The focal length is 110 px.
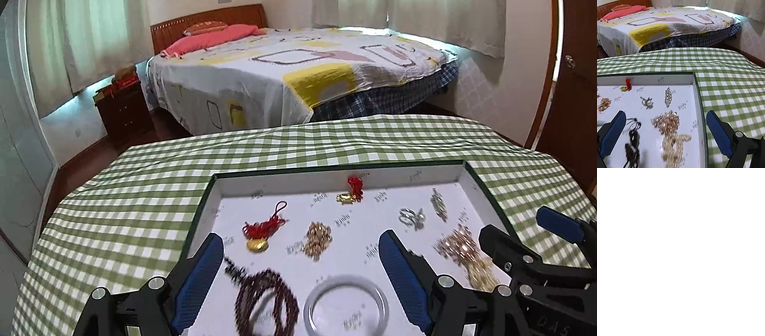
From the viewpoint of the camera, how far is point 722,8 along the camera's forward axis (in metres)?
1.178

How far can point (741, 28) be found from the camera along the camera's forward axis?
1.227m

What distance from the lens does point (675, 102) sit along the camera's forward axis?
8.87 inches

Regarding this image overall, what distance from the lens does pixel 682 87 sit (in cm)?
25.6

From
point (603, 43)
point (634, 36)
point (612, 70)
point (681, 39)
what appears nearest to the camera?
point (612, 70)

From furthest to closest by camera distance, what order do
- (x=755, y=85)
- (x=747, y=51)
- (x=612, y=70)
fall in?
(x=747, y=51), (x=612, y=70), (x=755, y=85)

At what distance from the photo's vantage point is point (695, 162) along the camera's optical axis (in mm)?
138

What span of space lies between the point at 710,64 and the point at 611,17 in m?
1.994

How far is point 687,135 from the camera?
0.170m

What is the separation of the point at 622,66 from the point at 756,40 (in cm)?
160.8

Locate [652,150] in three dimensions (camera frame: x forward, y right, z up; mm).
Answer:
(150, -42, -109)

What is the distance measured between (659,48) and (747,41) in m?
1.363

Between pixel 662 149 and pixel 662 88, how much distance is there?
14.0cm

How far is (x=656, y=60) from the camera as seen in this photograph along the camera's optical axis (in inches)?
14.99

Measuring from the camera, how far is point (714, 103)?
0.743ft

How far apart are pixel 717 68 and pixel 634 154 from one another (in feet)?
0.954

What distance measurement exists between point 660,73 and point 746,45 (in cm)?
157.2

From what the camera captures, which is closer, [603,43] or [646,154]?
[646,154]

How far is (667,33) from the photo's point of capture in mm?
538

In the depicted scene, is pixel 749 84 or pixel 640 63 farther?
pixel 640 63

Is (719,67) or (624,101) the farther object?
(719,67)

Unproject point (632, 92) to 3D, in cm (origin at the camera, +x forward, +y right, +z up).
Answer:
(24.2, -11.5, -2.1)

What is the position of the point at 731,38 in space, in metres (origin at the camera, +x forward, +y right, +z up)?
(1.385, 0.753, 0.650)
